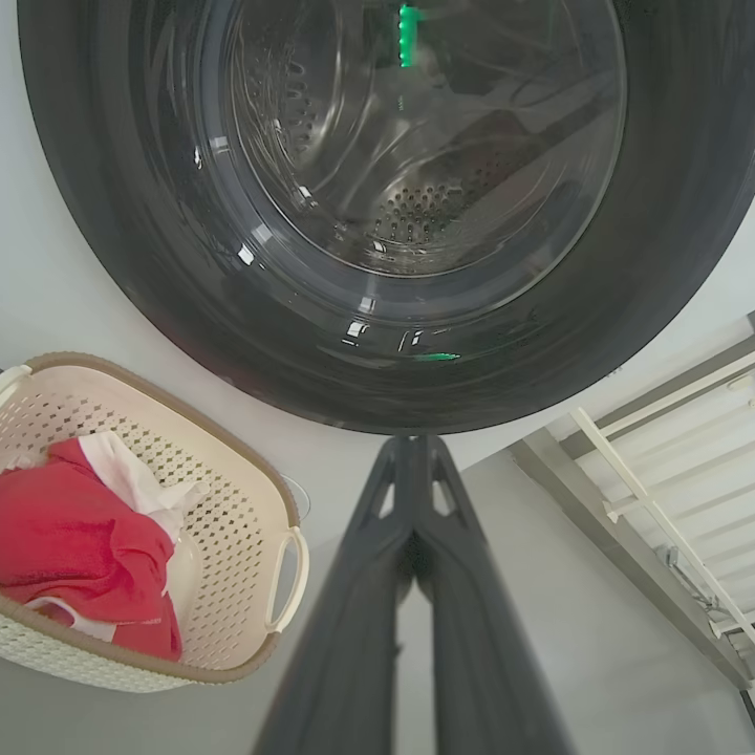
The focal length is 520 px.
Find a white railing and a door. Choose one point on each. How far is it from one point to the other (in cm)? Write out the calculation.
White railing: pixel (736, 421), depth ≈ 165.7 cm
Door: pixel (686, 211), depth ≈ 35.5 cm
Offset in the image plane ≈ 91.8 cm
Depth offset = 165.7 − 35.5 = 130.2 cm
Straight-line distance = √(offset in the image plane² + depth offset²) = √(91.8² + 130.2²) = 159.3 cm
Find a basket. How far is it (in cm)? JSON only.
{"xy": [245, 493], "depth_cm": 54.2}
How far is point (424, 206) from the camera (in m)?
0.43
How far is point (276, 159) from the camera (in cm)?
41.4
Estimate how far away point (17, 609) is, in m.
0.29
